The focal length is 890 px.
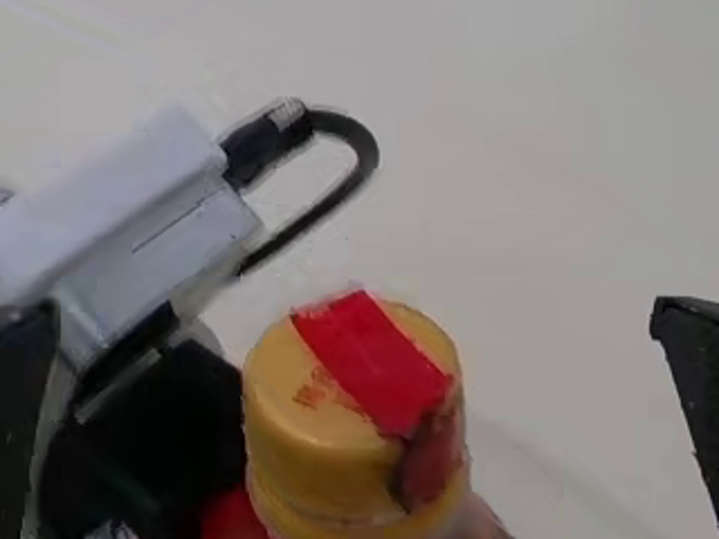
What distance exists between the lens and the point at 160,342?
0.174 metres

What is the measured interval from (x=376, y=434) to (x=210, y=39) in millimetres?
488

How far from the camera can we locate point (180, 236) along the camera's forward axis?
0.143m

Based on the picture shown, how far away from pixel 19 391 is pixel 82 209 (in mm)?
53

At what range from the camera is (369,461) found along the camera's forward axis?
0.356 ft

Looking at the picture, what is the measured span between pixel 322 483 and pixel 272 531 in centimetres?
1.8

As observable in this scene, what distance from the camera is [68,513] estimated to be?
166 millimetres

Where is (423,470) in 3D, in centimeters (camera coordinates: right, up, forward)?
(0.8, -2.5, 11.2)

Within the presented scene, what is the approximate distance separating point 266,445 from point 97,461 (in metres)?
0.061

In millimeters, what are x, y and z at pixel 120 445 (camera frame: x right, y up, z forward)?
(-44, -33, 163)

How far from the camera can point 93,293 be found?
5.28 inches

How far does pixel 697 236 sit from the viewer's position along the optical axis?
0.377 meters

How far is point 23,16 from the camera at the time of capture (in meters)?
0.630

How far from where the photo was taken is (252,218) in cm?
14.9

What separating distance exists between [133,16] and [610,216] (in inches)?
14.49

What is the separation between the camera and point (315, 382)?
114mm

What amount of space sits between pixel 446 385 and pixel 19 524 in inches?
2.06

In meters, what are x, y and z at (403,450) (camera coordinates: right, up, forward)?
(0.005, -0.022, 0.109)
